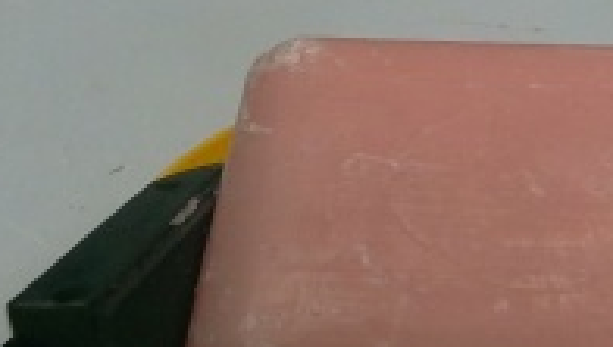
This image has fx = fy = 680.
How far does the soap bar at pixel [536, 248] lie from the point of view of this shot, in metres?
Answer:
Roughly 0.070 metres.
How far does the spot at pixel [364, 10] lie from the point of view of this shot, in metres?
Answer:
Roughly 0.268 metres.
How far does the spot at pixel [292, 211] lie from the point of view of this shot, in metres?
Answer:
Roughly 0.078 metres.
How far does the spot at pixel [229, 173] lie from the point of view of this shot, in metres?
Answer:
Roughly 0.084 metres.
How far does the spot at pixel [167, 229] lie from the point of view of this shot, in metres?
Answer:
Roughly 0.080 metres.
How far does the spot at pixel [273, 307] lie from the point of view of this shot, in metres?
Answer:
Roughly 0.072 metres.
